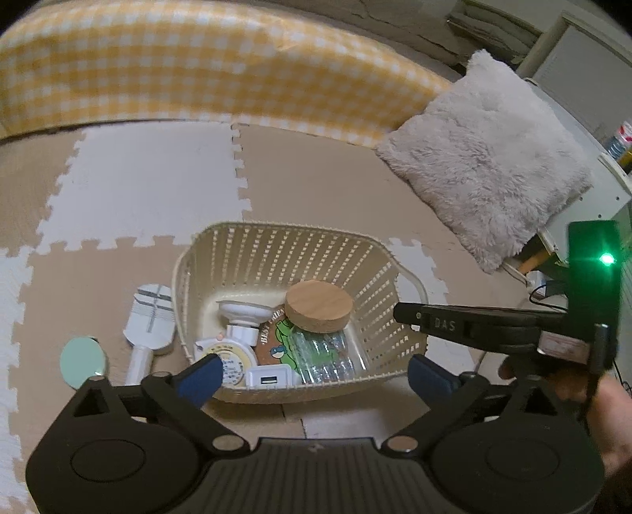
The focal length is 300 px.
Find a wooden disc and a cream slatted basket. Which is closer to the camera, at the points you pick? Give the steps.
Wooden disc: at (319, 305), depth ≈ 28.8 cm
Cream slatted basket: at (284, 227), depth ≈ 25.2 cm
Comparison: 25.2 < 28.8
Answer: cream slatted basket
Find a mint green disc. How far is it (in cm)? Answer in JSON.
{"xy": [84, 362], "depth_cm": 19.7}
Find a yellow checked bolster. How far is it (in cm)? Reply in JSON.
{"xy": [198, 71], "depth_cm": 35.5}
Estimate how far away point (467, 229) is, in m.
0.509
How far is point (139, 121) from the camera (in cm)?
40.1
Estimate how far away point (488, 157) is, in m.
0.434
